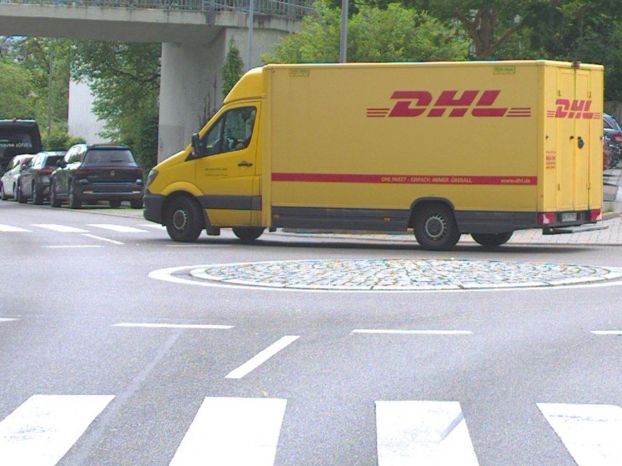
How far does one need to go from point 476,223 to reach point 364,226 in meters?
1.77

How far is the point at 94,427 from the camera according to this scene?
1170 centimetres

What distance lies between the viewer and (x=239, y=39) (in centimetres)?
6205

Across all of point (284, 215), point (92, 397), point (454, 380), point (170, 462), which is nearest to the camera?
point (170, 462)

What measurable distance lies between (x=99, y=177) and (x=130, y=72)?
746 inches

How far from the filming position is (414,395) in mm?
13420

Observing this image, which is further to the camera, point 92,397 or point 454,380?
point 454,380

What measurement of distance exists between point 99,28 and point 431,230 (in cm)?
3175

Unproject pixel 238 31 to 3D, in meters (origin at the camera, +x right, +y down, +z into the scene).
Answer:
(-2.09, -5.78, 61.98)

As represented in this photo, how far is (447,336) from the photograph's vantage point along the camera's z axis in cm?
1719

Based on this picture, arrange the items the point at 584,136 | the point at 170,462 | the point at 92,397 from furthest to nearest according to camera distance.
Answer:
the point at 584,136
the point at 92,397
the point at 170,462

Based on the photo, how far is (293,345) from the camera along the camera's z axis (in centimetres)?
1621

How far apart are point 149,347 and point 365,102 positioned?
15.2m

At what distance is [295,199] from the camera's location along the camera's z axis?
104ft

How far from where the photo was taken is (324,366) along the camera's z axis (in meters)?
14.9

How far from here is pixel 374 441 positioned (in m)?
11.3

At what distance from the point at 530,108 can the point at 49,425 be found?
61.0ft

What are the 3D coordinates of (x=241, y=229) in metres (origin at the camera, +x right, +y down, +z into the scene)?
(-1.04, -0.05, 32.31)

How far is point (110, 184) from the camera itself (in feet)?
176

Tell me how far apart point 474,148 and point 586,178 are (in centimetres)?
164

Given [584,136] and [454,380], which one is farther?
[584,136]

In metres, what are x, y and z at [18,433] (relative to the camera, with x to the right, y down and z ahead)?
(-1.55, 1.06, 11.47)

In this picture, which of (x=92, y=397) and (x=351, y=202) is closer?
(x=92, y=397)
